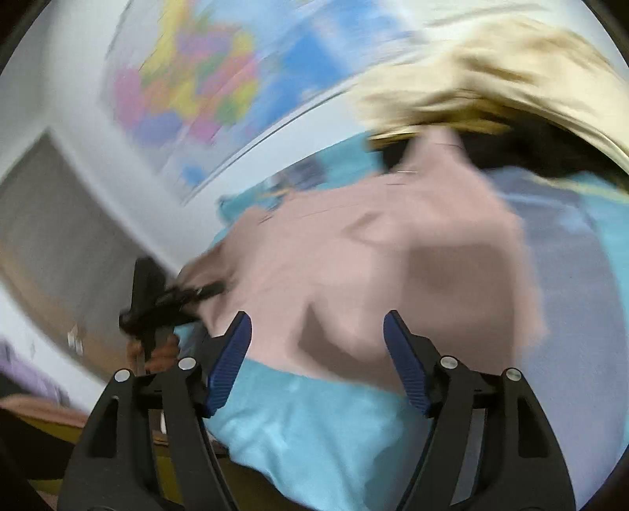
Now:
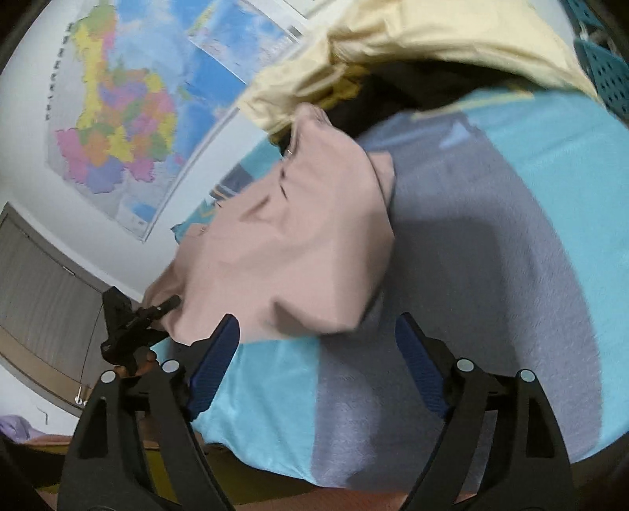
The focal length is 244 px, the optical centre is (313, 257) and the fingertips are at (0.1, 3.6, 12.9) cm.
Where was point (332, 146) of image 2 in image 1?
[472, 189]
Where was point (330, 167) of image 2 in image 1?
[463, 208]
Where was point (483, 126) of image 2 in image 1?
[599, 222]
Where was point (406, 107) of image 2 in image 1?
[523, 164]
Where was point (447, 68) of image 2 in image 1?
[573, 143]
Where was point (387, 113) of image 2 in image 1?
[504, 162]
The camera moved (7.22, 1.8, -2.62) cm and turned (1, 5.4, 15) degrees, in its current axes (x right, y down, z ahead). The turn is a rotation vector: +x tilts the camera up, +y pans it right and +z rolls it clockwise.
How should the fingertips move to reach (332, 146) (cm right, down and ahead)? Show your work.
Match in image 1: (472, 189)
Lens distortion: too large to triangulate
Depth ≈ 19.1 cm
Right of the camera ≈ 1.6 cm
Down from the camera ≈ -9.4 cm
Offset = (right, down, depth) - fingertips = (1.6, -9.4, 19.1) - (0.1, 3.6, 12.9) = (1.5, -13.0, 6.2) cm
Between the fingers? no
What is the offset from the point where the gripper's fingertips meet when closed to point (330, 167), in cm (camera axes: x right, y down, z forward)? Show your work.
Match in image 1: (463, 208)
Lens distortion: too large to triangulate
Depth ≈ 19.4 cm
Right of the camera ≈ 1.4 cm
Down from the camera ≈ -7.6 cm
Offset = (right, down, depth) - fingertips = (1.4, -7.6, 19.4) - (0.1, 3.6, 12.9) = (1.3, -11.2, 6.5) cm
Between the fingers? no
